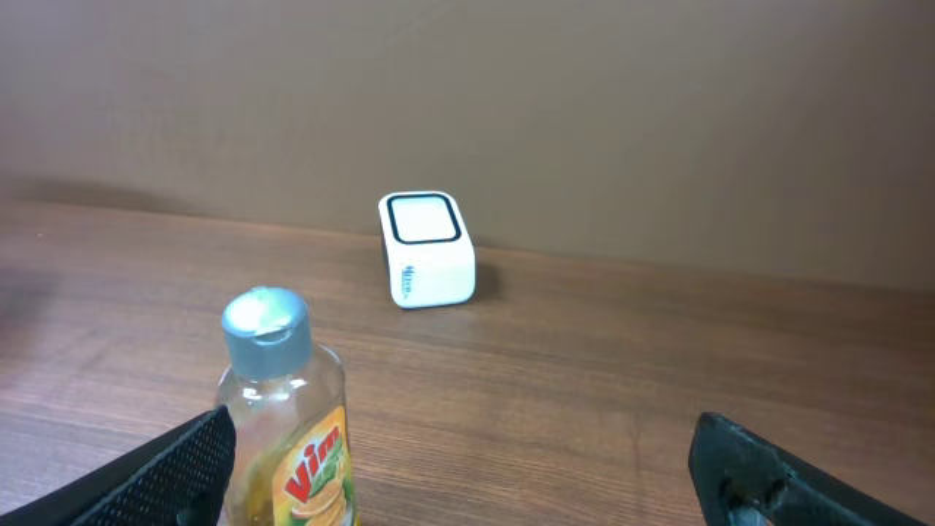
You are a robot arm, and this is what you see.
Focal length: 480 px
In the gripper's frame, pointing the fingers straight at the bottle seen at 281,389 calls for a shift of 72 millimeters to the left and 52 millimeters down.
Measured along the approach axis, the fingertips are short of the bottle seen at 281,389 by 76 millimeters.
